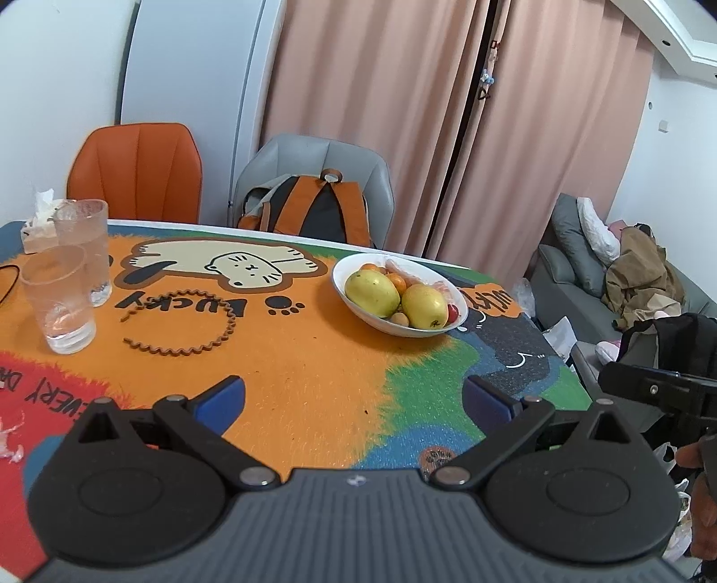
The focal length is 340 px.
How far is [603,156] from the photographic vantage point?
1.728 meters

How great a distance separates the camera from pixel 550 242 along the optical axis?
2055 mm

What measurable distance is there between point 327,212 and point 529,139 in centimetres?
147.1

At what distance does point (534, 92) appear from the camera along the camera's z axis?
141.9 centimetres

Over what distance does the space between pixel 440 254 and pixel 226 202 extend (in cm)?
126.3

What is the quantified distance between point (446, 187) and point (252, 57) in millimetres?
1220

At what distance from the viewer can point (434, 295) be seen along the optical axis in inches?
17.18

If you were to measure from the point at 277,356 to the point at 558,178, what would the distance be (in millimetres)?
2173

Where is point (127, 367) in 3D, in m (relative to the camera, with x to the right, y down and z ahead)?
(-0.239, 0.073, 0.287)

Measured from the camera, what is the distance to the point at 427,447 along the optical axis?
30.2 centimetres

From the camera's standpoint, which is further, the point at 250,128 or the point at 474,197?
the point at 474,197

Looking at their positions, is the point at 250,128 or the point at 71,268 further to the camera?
the point at 250,128

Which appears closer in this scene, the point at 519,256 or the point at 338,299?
the point at 338,299

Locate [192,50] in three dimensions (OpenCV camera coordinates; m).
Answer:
(-0.558, -0.858, 0.808)

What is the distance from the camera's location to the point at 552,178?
1.768 metres

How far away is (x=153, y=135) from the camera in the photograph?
2.908 feet

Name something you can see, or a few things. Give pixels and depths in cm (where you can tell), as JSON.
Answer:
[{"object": "orange chair", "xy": [136, 170], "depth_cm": 89.2}, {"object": "white bowl", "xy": [358, 265]}, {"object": "brown wavy hairband", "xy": [179, 332], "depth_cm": 35.3}, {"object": "red cherry-like fruit", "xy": [453, 312], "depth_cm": 46.2}, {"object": "backpack", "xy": [309, 210], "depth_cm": 86.8}]

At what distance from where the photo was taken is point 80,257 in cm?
26.8
